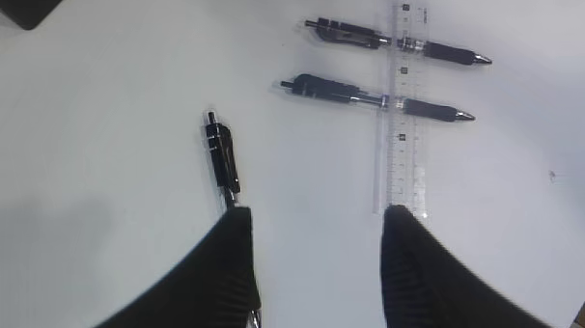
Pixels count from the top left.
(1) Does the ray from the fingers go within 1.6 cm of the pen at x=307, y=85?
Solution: no
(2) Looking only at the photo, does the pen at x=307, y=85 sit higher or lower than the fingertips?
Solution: higher
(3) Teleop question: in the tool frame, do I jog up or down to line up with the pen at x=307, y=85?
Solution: down
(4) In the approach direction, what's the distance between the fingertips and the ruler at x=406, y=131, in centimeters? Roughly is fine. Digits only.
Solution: 22
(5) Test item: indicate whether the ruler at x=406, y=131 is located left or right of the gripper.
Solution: right
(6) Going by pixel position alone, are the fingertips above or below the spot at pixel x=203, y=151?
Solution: below
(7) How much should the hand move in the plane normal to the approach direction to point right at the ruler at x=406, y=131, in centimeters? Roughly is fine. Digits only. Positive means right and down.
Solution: (7, 6)
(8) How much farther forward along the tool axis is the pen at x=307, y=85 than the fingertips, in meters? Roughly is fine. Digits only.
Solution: 0.22
